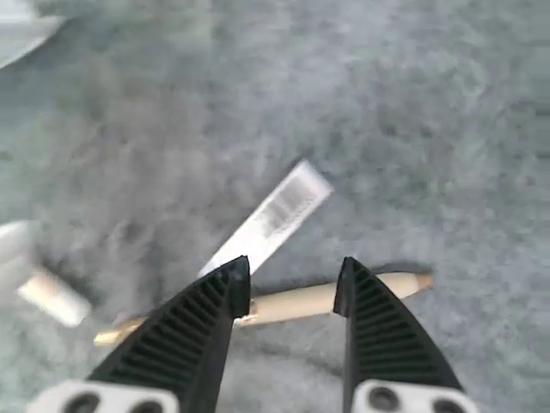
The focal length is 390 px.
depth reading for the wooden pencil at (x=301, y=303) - 159 millimeters
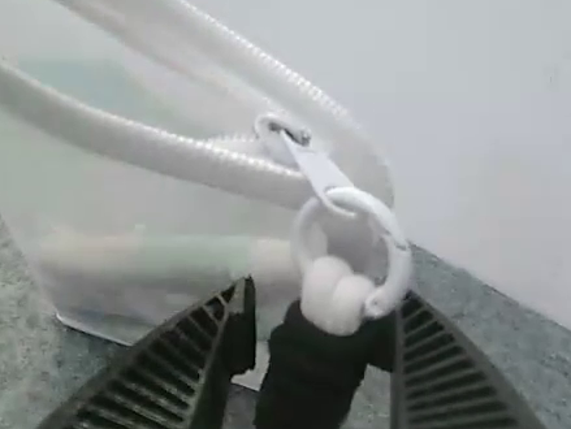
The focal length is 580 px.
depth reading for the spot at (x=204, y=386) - 99 millimeters
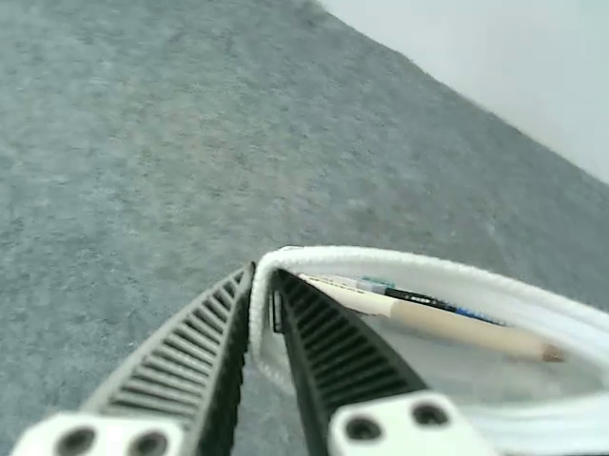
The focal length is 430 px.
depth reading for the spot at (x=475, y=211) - 396 millimeters
